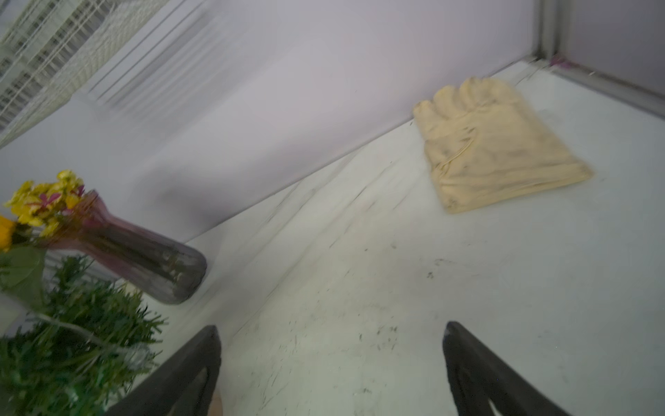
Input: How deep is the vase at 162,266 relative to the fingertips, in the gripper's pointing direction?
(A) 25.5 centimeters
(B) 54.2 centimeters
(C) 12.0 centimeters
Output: A
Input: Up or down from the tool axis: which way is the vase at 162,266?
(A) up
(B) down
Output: B
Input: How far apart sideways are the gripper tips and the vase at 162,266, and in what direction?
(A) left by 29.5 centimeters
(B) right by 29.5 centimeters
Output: A
